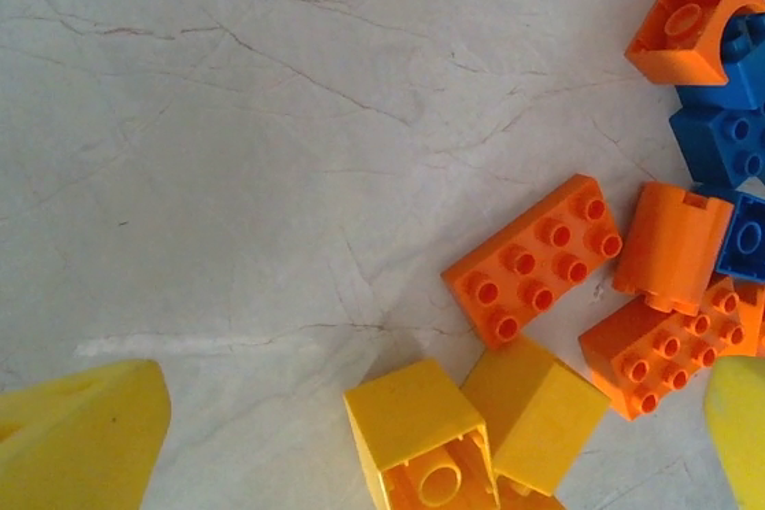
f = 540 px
Turn this picture upside down. Is the long orange brick at (535, 259) then on the right or left of the loose legos?
=> Right.
Suppose two grippers wait at opposite side edges of the image. Which one, left or right, has the shorter reach to the loose legos?
=> Right.
